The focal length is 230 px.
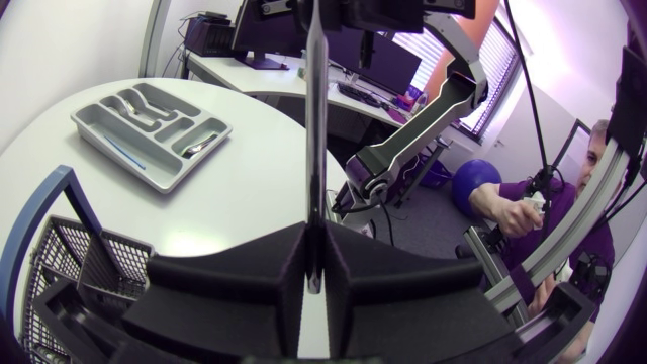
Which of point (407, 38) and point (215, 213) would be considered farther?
point (407, 38)

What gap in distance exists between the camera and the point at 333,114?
238.4cm

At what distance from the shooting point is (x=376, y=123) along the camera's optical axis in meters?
1.997

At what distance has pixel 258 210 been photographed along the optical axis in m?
0.423

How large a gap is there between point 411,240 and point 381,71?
4.496 ft

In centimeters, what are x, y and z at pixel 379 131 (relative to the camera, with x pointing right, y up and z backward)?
(57.5, 29.0, -194.0)

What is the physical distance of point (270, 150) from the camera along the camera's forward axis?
23.82 inches

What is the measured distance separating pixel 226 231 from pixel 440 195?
2778 millimetres

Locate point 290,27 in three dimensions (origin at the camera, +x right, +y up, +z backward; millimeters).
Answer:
(-144, 845, -1227)

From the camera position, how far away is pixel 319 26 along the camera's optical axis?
0.246ft

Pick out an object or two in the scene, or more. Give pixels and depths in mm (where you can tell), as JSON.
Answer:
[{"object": "organizer", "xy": [152, 120]}, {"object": "knife", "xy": [315, 120], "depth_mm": 86}]

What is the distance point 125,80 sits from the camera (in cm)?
59.4

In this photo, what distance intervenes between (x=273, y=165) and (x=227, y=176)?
12.9 centimetres

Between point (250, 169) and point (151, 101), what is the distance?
0.400 m

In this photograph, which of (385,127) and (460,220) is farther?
(460,220)

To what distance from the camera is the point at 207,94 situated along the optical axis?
73.3 centimetres

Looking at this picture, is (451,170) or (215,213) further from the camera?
(451,170)

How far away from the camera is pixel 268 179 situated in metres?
0.506
